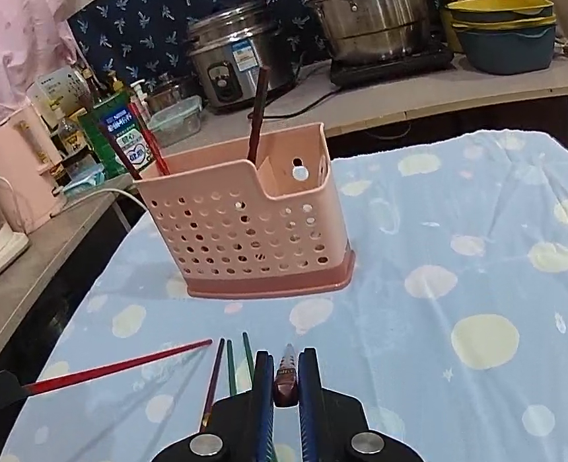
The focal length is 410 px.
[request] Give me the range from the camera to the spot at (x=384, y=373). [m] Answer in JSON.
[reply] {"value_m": 0.284}
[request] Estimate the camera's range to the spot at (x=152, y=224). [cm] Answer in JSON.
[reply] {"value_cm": 63.4}
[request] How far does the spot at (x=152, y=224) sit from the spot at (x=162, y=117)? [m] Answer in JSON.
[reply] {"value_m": 0.454}
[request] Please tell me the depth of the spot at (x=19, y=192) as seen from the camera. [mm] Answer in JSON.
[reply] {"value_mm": 724}
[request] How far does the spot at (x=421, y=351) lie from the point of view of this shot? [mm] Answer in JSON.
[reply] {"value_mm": 288}
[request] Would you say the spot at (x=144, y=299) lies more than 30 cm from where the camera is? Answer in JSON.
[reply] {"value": true}
